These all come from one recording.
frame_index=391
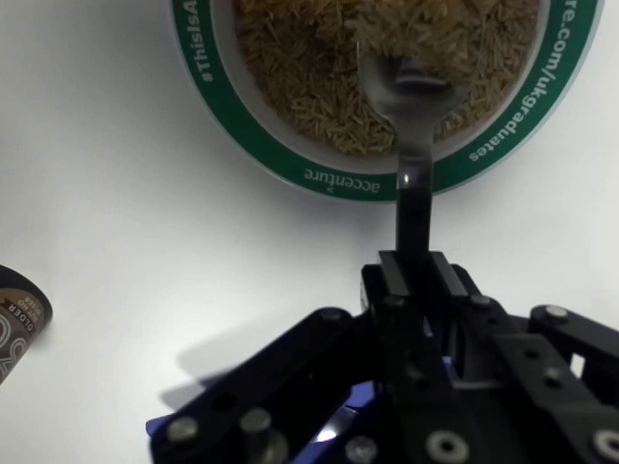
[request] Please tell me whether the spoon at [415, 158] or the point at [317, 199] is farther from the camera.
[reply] It's the point at [317, 199].
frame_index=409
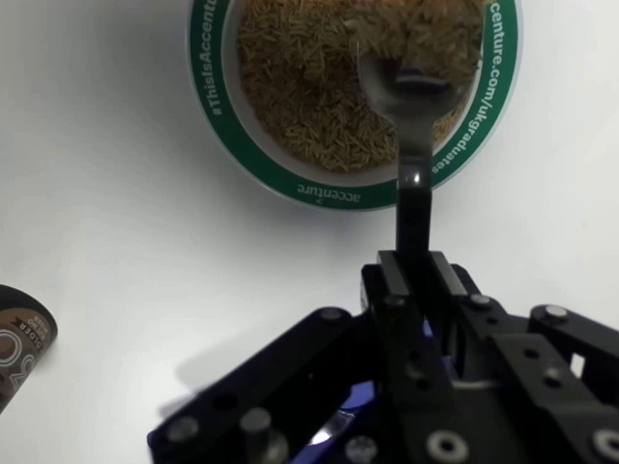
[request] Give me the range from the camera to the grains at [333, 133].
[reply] Maybe 250 millimeters.
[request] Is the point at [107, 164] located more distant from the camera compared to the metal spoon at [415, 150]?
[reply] yep
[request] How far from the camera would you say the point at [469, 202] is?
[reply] It's 308 millimeters away.
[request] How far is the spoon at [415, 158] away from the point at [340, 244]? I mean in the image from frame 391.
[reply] Estimated: 155 millimeters.
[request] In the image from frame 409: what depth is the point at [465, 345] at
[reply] That's 118 millimeters.
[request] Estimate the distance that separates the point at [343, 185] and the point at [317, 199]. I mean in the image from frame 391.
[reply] roughly 69 millimeters
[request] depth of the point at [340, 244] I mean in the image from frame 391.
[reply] It's roughly 304 millimeters from the lens.
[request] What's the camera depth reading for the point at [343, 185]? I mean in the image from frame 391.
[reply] The point at [343, 185] sits about 216 millimeters away.
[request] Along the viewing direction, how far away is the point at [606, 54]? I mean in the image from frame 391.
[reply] Approximately 205 millimeters.
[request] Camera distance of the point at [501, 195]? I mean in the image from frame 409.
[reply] I'd say 302 millimeters.
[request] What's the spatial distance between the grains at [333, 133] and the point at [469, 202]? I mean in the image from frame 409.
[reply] Best guess: 120 millimeters.
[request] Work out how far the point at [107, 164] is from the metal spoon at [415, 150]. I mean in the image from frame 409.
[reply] I'd say 248 millimeters.
